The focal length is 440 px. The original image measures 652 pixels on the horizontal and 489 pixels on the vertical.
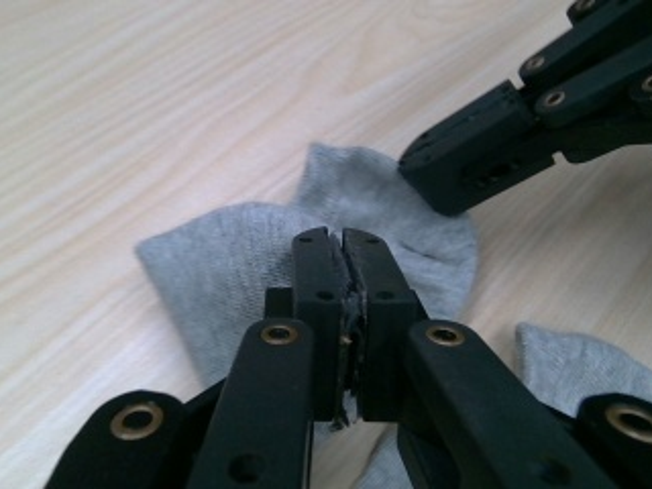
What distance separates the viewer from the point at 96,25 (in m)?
0.234

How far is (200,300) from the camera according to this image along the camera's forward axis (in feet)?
0.374

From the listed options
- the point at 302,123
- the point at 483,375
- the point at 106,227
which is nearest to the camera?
the point at 483,375

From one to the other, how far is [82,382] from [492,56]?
227 millimetres

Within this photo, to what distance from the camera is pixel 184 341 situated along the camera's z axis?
0.137 meters

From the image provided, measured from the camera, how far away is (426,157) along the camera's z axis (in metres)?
0.139

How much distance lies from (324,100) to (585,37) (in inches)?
4.23

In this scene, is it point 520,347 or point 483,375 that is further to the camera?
point 520,347

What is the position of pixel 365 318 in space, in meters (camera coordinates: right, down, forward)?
(0.007, 0.013, 0.081)

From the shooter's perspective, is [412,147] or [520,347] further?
[412,147]

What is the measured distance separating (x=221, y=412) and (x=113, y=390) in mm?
93

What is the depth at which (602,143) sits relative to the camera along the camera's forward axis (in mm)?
115

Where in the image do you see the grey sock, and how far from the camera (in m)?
[375, 219], 0.160 m

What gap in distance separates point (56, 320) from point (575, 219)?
0.616 feet

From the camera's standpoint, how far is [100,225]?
0.162 meters

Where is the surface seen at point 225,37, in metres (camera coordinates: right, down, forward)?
(-0.053, -0.109, 0.229)

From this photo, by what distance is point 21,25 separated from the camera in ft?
0.763

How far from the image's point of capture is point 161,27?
234mm
